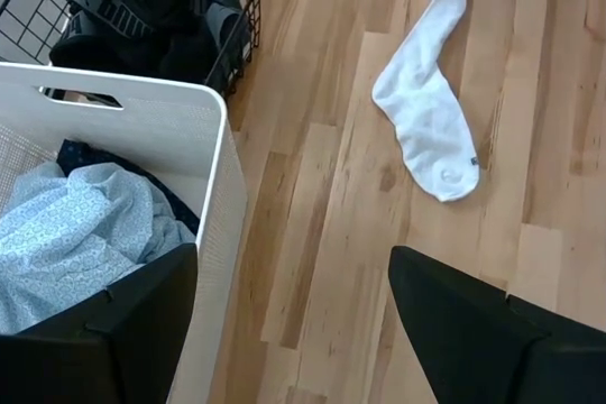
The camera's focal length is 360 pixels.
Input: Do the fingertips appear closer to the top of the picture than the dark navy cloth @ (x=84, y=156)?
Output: Nope
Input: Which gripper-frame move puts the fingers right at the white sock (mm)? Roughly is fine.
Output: Right by 196 mm / up by 23 mm / forward by 370 mm
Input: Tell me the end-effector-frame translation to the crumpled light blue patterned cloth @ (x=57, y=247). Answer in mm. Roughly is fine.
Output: Left by 164 mm / down by 67 mm / forward by 148 mm
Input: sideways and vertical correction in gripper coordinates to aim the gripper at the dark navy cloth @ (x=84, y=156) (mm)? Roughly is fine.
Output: Left by 209 mm / down by 32 mm
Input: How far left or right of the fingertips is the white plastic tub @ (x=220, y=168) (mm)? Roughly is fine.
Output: Left by 40 mm
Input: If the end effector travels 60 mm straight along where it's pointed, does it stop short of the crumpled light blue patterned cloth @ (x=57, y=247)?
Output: Yep
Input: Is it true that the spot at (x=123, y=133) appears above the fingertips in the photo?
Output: Yep
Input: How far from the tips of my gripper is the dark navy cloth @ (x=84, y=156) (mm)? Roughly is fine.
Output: 369 mm
